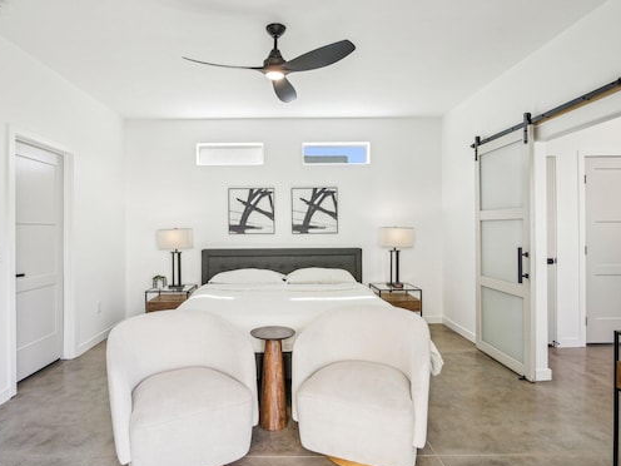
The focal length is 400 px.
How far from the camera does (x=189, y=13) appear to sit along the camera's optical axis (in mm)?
2629

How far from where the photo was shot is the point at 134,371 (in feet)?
7.30

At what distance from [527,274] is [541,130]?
4.03 feet

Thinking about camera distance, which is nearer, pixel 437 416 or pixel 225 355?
pixel 225 355

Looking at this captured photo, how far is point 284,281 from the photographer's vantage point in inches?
187

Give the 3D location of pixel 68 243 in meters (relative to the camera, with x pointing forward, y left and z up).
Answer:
(3.84, 2.45, -0.11)

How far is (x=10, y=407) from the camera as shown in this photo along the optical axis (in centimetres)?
281

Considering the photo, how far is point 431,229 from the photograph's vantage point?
216 inches

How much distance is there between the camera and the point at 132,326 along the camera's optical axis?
229 centimetres

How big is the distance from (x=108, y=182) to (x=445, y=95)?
13.3 feet

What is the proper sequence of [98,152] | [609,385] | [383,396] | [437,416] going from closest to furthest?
[383,396]
[437,416]
[609,385]
[98,152]

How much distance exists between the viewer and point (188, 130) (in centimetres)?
516

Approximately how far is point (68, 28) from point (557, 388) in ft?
15.5

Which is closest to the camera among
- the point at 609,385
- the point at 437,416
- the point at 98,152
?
the point at 437,416

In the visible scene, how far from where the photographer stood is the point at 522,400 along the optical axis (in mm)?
3190

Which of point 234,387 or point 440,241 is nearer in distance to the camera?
point 234,387

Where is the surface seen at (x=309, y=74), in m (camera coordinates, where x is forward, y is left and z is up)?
(3.77, 0.01, 1.51)

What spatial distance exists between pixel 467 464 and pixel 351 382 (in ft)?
2.61

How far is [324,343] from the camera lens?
2.59 m

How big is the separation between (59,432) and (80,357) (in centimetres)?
161

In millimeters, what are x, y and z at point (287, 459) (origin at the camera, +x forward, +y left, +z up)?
(2283, 138, -1291)

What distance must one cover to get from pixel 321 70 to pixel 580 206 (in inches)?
127

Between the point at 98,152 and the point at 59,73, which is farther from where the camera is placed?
the point at 98,152
